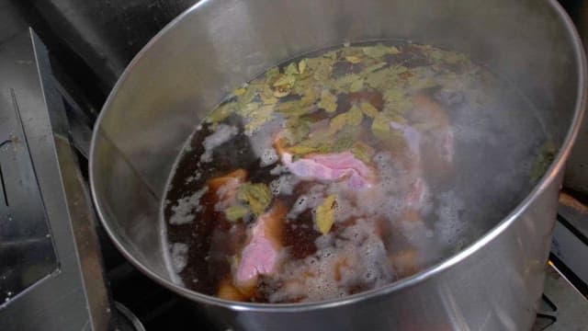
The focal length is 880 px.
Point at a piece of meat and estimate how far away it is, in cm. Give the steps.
Pixel: (332, 168)
Opposite edges: (282, 161), (374, 175)
Span in the image = √((374 − 282)² + (175 − 161)²) = 93 px
Actual span ≈ 9.9 cm
Depth = focal length × actual span ÷ span in the image = 880 × 9.9 ÷ 93 = 93.7 cm
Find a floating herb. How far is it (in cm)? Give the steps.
Pixel: (325, 214)
Opposite edges: (322, 233), (330, 195)
Span in the image = √((330 − 322)² + (233 − 195)²) = 39 px
Actual span ≈ 4.0 cm
Depth = focal length × actual span ÷ span in the image = 880 × 4.0 ÷ 39 = 90.3 cm
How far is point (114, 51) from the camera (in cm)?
106.4
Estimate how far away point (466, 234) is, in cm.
84.9
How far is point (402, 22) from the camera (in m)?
1.078
